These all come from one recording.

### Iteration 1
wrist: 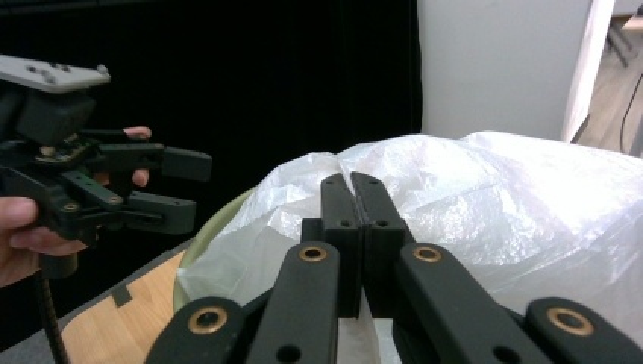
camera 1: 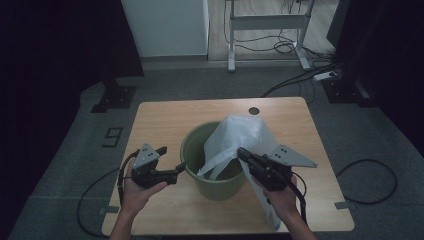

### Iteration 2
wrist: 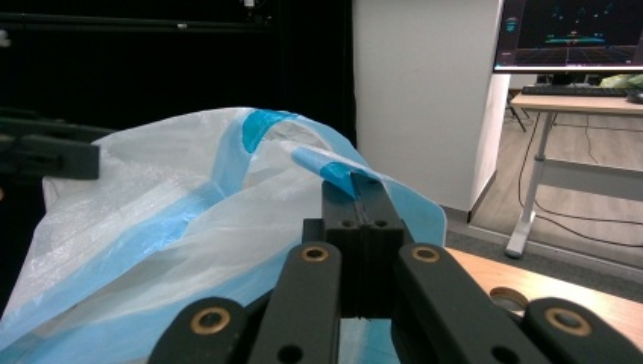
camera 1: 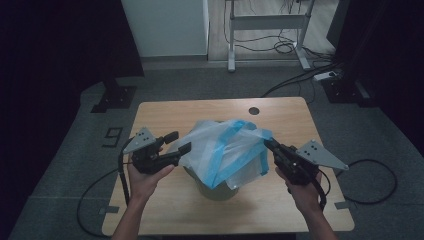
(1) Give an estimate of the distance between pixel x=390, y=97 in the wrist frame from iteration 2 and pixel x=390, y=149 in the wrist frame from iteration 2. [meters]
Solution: Approximately 0.30 meters
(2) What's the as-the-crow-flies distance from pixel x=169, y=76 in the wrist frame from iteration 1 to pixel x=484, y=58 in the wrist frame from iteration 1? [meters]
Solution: Approximately 1.44 meters
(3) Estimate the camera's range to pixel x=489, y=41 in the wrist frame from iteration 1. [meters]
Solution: Approximately 1.58 meters
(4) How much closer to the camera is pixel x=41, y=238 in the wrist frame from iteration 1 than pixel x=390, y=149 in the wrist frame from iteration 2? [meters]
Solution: 1.73 meters
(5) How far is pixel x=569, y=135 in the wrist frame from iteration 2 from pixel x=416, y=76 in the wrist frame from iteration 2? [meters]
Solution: Approximately 2.49 meters
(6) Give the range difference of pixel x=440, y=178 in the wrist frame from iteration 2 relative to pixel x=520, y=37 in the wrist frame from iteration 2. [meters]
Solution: Approximately 0.35 meters
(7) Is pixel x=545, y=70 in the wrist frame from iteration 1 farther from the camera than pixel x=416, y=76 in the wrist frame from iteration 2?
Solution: No
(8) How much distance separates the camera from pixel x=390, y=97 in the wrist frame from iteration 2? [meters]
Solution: Approximately 1.86 meters
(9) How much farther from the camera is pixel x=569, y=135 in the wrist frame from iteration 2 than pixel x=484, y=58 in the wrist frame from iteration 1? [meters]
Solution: 1.63 meters
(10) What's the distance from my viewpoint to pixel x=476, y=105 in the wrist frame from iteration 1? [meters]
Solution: Approximately 1.75 meters
